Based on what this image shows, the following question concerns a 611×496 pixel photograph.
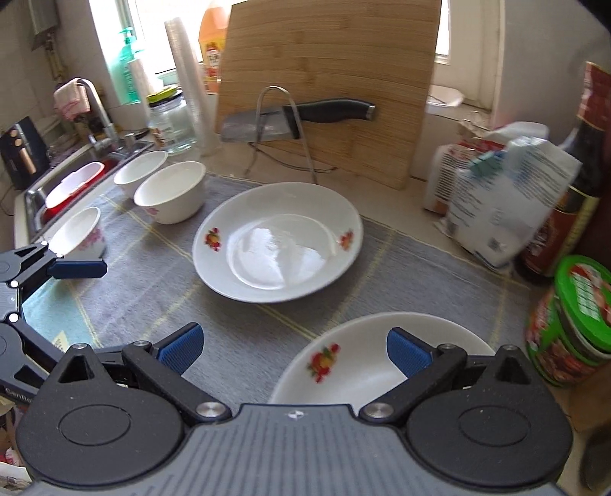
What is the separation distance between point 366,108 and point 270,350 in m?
0.250

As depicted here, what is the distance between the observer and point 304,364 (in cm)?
19.1

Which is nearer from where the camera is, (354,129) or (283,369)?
(283,369)

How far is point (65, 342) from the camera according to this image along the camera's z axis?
10.16 inches

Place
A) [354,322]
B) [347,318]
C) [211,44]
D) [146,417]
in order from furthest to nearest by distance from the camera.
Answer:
[211,44] > [347,318] > [354,322] > [146,417]

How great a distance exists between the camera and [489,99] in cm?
30.4

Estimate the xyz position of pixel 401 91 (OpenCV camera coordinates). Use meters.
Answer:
(0.108, -0.173, 0.238)

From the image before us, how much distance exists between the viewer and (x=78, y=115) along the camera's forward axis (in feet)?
2.040

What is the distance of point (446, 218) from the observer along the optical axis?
30.2cm

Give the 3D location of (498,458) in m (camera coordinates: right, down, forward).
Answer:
(0.038, 0.037, 0.033)

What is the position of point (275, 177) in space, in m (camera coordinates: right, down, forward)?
(-0.032, -0.127, 0.418)

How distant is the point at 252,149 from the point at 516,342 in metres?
0.503

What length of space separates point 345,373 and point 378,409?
0.529ft

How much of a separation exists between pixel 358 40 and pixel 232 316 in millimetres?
327

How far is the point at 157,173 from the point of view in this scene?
1.282ft

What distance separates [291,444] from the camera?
0.046 m

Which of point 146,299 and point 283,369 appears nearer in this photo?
point 283,369

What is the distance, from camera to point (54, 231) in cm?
45.4

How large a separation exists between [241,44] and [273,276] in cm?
36.7

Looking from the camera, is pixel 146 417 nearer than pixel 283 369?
Yes

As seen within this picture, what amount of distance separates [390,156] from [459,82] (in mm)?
221

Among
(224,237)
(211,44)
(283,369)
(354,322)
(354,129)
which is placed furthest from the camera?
(211,44)

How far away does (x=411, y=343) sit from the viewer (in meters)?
0.104
